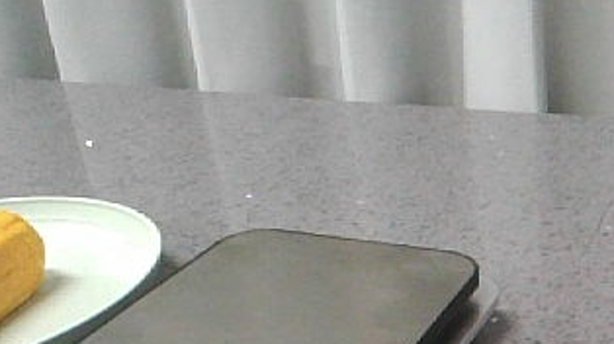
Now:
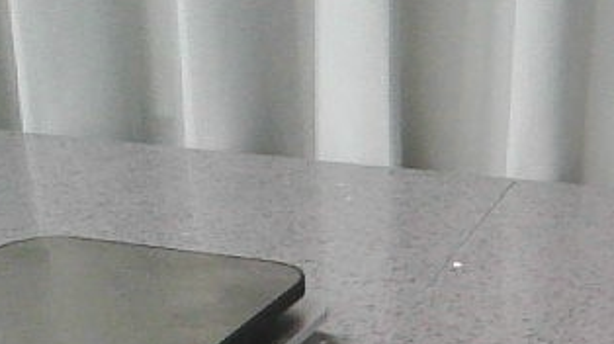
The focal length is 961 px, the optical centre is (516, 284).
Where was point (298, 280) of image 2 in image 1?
[473, 272]
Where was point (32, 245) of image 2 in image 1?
[242, 241]
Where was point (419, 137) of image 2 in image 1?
[562, 76]
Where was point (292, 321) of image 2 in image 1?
[471, 310]
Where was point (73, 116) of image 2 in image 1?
[242, 73]
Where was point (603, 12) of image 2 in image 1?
out of view
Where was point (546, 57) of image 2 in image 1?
out of view
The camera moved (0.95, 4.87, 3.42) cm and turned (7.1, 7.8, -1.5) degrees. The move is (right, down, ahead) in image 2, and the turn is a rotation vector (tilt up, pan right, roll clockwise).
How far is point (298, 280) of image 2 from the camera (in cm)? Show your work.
Match in image 1: (473, 272)
Lens distortion: small
Without the rotation = (473, 272) rotated by (-7.1, -7.8, 1.5) degrees = (338, 390)
Disparity in y = 390 - 280 = 110 px
Pixels from centre = 390 - 284 = 106 px
Depth = (focal length × move down - pixels from centre × move ahead) / disparity = (961 × 4.87 - 106 × 3.42) / 110 = (4680.07 - 362.52) / 110 = 4317.55 / 110 = 39.3 cm
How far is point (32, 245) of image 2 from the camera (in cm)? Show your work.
Match in image 1: (242, 241)
Lens distortion: small
Without the rotation = (242, 241) rotated by (-7.1, -7.8, 1.5) degrees = (93, 352)
Disparity in y = 352 - 245 = 107 px
Pixels from centre = 352 - 284 = 68 px
Depth = (focal length × move down - pixels from centre × move ahead) / disparity = (961 × 4.87 - 68 × 3.42) / 107 = (4680.07 - 232.56) / 107 = 4447.51 / 107 = 41.6 cm
